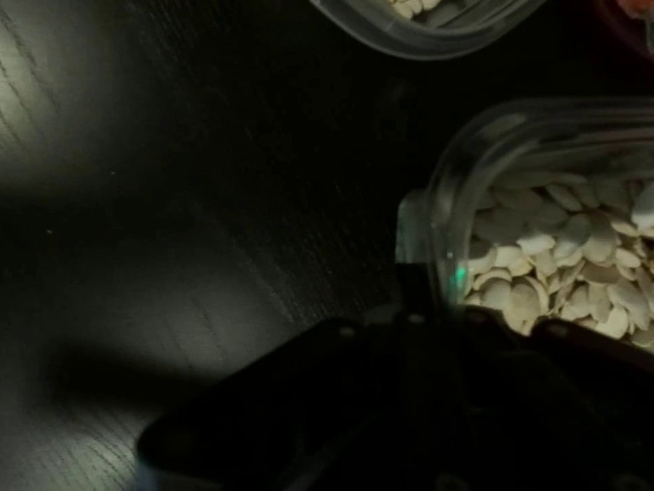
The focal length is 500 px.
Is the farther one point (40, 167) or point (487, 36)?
point (40, 167)

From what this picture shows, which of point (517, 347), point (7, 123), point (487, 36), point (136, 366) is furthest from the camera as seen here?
point (136, 366)

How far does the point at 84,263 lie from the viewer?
286 mm

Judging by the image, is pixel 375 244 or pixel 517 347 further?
pixel 375 244

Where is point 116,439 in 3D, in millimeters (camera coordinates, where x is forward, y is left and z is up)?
(310, 131, -121)

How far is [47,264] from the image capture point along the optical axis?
0.283m

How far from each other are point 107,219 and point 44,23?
106 millimetres

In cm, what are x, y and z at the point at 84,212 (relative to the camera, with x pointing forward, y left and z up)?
(28.0, 13.7, 1.9)

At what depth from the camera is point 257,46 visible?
0.905ft

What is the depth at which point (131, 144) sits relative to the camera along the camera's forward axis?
27.7 centimetres

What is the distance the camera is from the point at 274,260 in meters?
0.301

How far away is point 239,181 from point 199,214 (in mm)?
30

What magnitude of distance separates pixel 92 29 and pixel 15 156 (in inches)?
3.15

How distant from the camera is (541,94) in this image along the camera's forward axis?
303mm

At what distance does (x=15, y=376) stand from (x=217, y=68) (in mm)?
215

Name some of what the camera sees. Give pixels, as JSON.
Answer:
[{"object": "clear tub", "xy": [455, 198]}]

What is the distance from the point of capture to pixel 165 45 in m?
0.269

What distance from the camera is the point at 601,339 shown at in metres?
0.118
